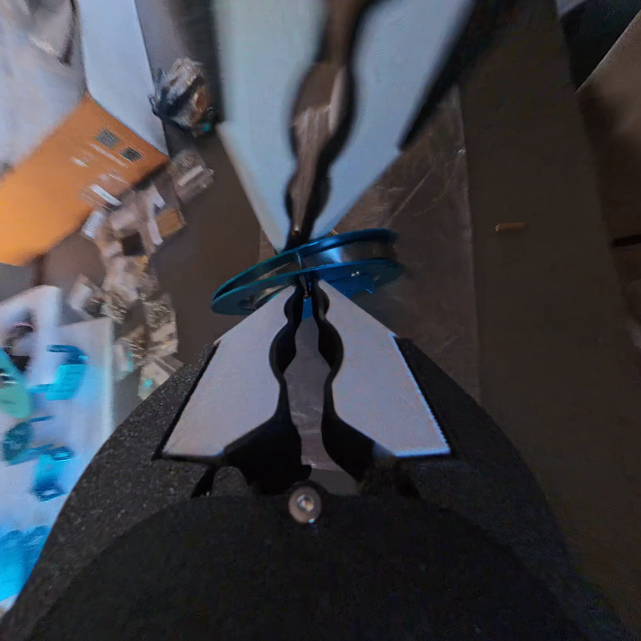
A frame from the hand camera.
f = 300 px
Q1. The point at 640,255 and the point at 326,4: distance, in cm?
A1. 33.1

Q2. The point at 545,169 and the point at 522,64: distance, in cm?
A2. 8.5

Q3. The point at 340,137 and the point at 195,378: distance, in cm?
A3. 9.4

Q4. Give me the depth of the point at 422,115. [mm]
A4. 97

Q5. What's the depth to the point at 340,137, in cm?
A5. 10.5

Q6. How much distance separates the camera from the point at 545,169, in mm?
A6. 207

